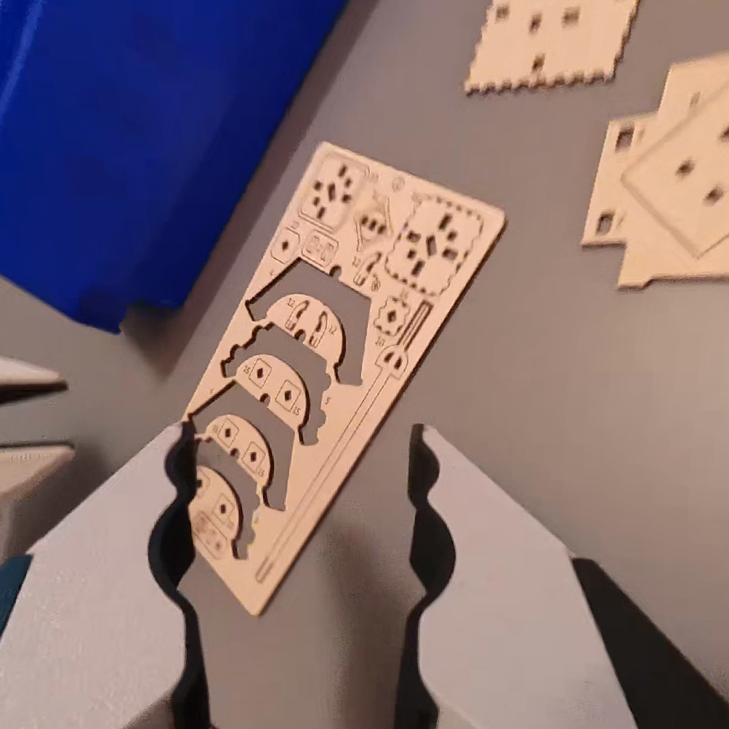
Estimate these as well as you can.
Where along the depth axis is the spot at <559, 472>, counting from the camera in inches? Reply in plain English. The distance between the lens and the spot at <559, 472> is 6.7 inches.
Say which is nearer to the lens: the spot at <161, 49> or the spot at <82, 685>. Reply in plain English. Between the spot at <161, 49> and the spot at <82, 685>, the one more in the foreground is the spot at <82, 685>.
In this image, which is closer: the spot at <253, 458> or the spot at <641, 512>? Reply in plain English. The spot at <253, 458> and the spot at <641, 512> differ in depth, and the closer of them is the spot at <641, 512>.
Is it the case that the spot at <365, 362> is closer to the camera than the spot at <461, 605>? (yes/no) no
